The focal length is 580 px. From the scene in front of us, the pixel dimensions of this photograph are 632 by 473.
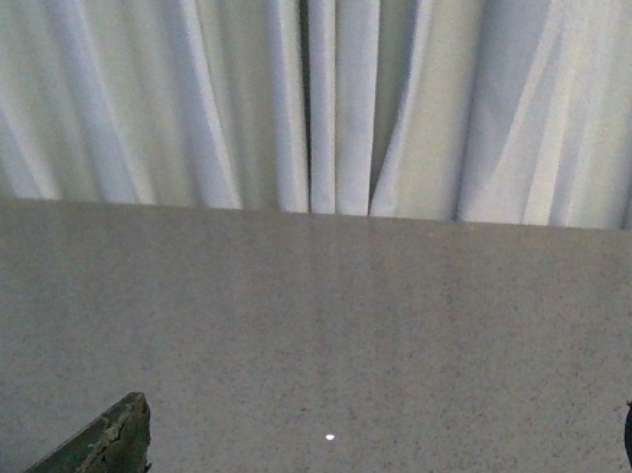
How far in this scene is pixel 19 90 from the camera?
2.378 ft

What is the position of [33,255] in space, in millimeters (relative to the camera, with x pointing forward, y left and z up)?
(655, 316, -23)

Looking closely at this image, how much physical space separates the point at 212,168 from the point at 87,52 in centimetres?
18.6

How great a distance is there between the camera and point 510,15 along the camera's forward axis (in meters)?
0.540

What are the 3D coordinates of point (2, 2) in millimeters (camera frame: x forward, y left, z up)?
(678, 351, 261)

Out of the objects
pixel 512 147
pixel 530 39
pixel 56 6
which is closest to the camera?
pixel 530 39

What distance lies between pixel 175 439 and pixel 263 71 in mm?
411

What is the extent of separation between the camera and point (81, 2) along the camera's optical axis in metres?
0.650

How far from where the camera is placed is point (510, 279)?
0.565 metres

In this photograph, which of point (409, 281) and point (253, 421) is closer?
point (253, 421)

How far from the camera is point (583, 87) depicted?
1.877 feet

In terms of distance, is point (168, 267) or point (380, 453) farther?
point (168, 267)

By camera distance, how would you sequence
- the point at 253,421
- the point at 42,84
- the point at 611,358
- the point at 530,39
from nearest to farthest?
the point at 253,421 < the point at 611,358 < the point at 530,39 < the point at 42,84

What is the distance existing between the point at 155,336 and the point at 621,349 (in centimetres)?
40.1

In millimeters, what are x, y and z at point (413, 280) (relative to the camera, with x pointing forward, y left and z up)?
(572, -98, -45)

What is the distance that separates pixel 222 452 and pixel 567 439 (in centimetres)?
23.9

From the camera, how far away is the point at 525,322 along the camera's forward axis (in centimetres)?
50.0

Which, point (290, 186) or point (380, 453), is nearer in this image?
point (380, 453)

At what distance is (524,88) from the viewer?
563 mm

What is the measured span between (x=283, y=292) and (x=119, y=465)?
48.0 centimetres

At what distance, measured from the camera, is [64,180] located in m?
0.785

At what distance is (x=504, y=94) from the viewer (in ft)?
1.889

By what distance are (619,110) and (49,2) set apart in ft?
2.042
